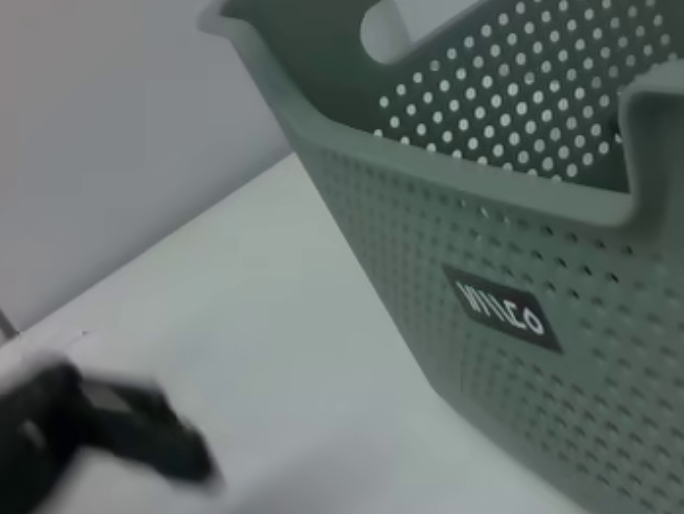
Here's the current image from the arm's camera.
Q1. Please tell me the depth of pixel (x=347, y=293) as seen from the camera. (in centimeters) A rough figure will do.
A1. about 65 centimeters

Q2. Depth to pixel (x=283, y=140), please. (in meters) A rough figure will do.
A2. about 0.92 meters

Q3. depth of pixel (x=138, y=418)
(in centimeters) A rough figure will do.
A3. about 44 centimeters

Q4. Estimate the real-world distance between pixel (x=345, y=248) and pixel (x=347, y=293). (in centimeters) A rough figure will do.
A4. about 6 centimeters

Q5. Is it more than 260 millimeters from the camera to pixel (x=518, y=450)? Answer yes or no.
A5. yes

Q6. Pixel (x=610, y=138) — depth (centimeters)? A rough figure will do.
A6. about 57 centimeters

